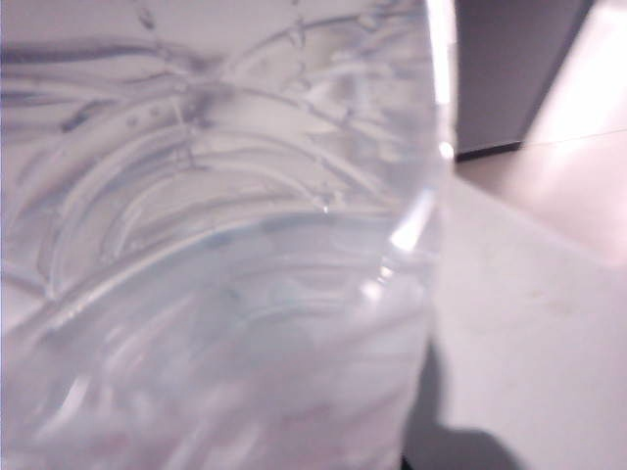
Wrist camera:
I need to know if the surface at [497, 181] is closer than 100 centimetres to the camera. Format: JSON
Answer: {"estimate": false}
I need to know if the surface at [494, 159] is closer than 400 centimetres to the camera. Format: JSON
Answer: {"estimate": true}
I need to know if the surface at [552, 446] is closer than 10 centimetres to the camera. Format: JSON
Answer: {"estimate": false}
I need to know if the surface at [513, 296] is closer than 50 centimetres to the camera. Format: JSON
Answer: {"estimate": true}
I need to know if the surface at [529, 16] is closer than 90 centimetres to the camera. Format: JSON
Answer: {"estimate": false}
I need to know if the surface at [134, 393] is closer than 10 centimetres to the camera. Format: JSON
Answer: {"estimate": false}
